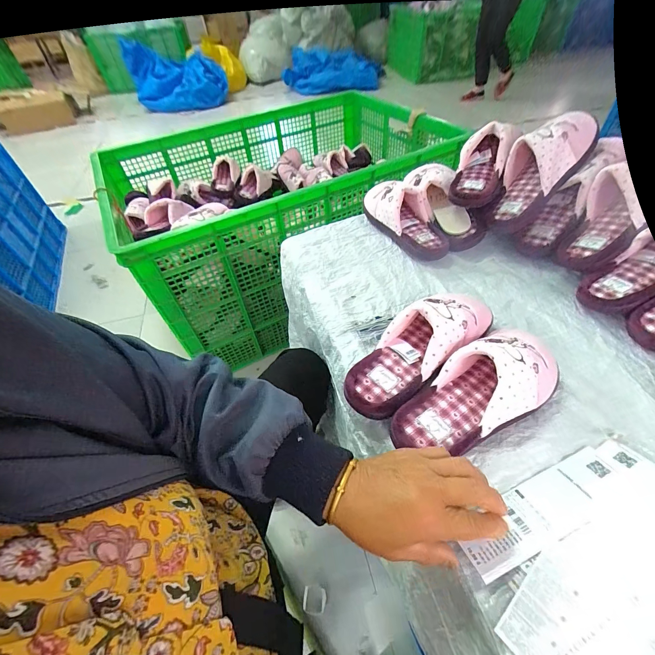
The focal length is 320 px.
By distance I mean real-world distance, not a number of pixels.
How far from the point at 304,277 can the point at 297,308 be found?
0.209 feet

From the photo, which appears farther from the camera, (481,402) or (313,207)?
(313,207)

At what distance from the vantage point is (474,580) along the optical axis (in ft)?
0.923

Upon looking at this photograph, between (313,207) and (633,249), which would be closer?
(633,249)

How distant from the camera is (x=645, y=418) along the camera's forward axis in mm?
369

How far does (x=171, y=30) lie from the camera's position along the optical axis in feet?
6.466

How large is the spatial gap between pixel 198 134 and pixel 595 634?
1.328 m

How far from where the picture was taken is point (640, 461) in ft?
1.100

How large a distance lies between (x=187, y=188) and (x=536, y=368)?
3.460 ft

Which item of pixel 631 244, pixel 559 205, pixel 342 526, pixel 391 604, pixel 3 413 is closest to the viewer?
pixel 3 413

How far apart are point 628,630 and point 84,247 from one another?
194.4cm

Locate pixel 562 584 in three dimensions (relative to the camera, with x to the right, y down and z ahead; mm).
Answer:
(197, 216, 267)

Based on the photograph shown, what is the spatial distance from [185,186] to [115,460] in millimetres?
1023

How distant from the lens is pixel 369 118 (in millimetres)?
1218

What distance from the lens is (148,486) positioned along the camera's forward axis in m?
0.221

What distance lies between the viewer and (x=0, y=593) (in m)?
0.128

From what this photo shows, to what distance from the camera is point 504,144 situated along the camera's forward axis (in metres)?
0.549

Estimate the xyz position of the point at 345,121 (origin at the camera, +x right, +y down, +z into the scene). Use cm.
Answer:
(7.9, -89.0, 137.1)

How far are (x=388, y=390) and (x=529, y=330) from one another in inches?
9.37

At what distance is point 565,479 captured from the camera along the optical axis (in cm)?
32.5

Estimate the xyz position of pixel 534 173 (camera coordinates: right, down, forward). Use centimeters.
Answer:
(36.0, -26.9, 55.3)

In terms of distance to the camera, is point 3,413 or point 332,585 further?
point 332,585

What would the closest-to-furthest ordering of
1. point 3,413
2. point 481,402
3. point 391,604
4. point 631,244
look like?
point 3,413, point 481,402, point 631,244, point 391,604
